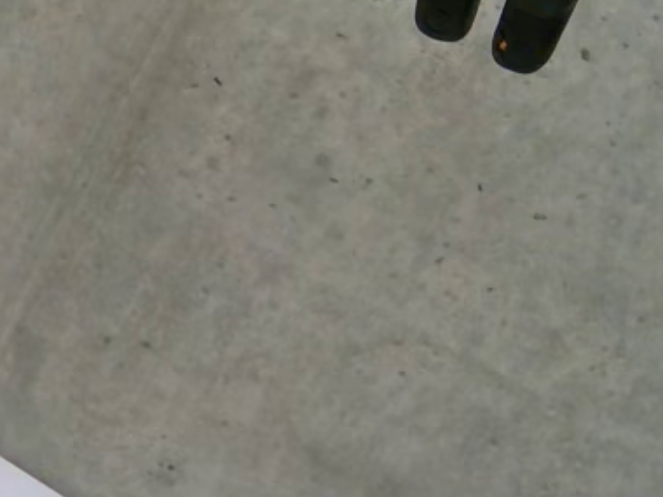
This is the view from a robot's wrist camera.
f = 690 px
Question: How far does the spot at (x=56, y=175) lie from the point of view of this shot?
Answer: Approx. 656 mm.

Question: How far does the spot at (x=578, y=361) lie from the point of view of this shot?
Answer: Approx. 648 mm.

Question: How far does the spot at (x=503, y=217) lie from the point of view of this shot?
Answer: Approx. 651 mm.

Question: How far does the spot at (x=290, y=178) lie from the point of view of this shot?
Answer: Approx. 653 mm.

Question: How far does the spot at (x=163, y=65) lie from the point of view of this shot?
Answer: Approx. 658 mm.

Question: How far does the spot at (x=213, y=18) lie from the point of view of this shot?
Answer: Approx. 658 mm.

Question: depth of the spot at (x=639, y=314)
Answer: Approx. 649 mm.

